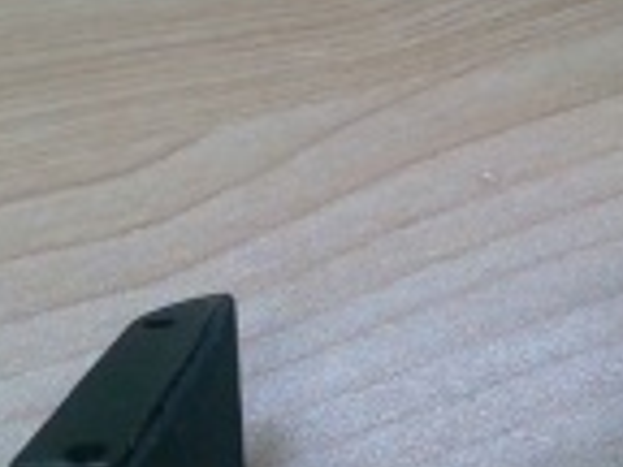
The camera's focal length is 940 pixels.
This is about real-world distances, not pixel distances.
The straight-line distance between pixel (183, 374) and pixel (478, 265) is 53 mm.
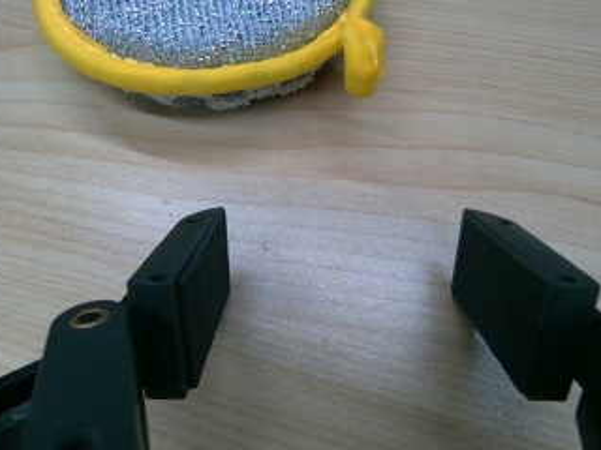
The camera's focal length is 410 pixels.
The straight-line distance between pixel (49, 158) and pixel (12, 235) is 27 mm.
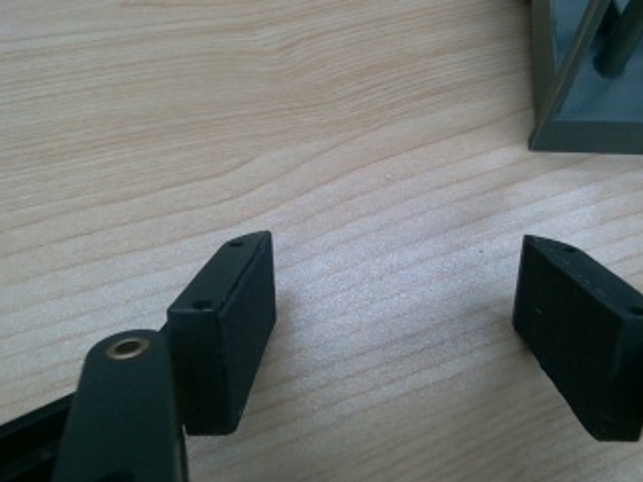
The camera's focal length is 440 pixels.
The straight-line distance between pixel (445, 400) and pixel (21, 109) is 158 mm.
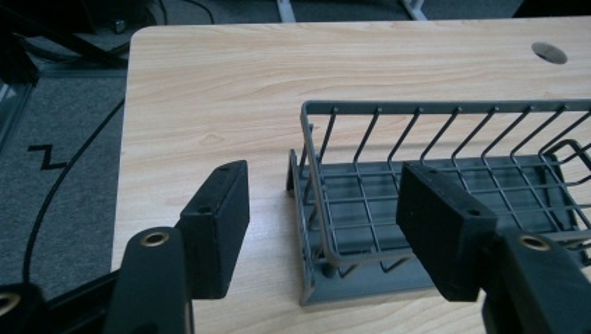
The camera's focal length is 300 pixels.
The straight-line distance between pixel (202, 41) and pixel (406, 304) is 331 mm.
